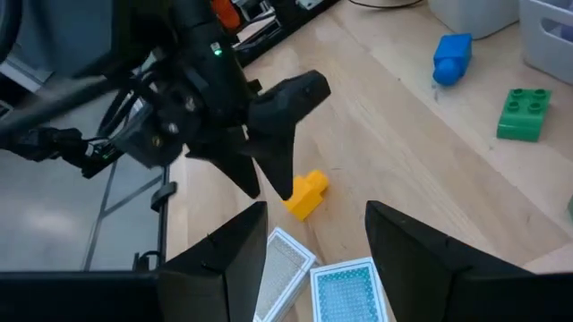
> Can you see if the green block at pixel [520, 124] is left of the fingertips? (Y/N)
N.
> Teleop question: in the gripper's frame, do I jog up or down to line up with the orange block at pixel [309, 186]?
Down.
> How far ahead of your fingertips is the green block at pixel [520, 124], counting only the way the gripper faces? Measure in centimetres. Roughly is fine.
Approx. 17 centimetres.
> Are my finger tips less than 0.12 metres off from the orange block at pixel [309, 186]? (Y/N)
N.
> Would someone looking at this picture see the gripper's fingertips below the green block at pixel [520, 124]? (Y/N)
Y.
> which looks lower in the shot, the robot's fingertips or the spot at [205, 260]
The spot at [205, 260].
